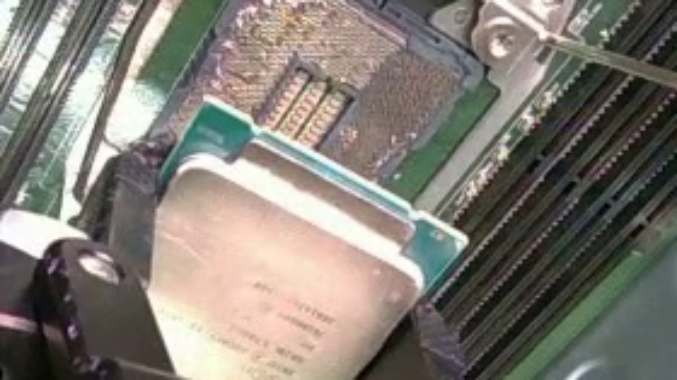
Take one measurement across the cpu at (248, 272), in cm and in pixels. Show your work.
Actual span ≈ 4.2 cm
Edges: (156, 220), (378, 347)
Span in pixels = √((378 - 156)² + (347 - 220)²) = 256 px
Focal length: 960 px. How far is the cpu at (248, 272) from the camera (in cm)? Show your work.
Distance from the camera = focal length × actual span / span in pixels = 960 × 4.2 / 256 = 15.8 cm
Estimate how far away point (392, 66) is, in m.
0.191
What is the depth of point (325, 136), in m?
0.201
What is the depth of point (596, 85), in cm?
19.0
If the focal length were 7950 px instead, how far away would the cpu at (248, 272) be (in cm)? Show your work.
Distance from the camera = focal length × actual span / span in pixels = 7950 × 4.2 / 256 = 130.4 cm
